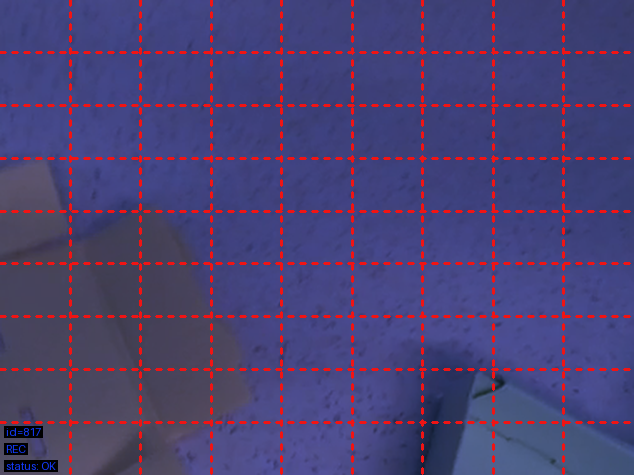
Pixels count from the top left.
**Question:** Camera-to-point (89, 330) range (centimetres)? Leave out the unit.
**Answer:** 26.1

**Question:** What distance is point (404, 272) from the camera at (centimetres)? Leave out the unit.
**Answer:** 34.2

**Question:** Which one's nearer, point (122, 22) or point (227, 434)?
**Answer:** point (227, 434)

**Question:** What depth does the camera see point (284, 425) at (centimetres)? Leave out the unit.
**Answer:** 27.5

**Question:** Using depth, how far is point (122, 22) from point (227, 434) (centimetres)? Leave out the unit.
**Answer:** 22.9

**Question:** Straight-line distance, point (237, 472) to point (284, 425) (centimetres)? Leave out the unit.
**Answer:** 3.0

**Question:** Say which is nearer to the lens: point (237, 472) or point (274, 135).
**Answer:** point (237, 472)

